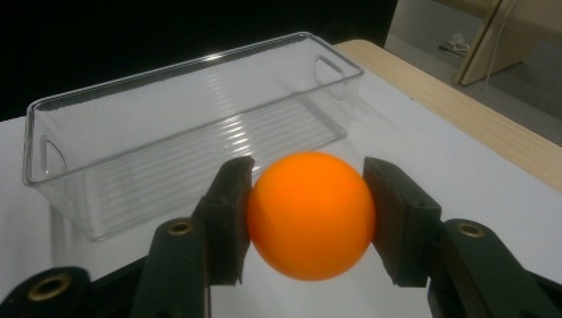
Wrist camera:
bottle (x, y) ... not in view
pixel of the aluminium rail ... not visible
orange ball position in the image ... [310, 215]
spatial distance the point at [65, 111] to the point at [19, 240] (centimetres) ... 10.6
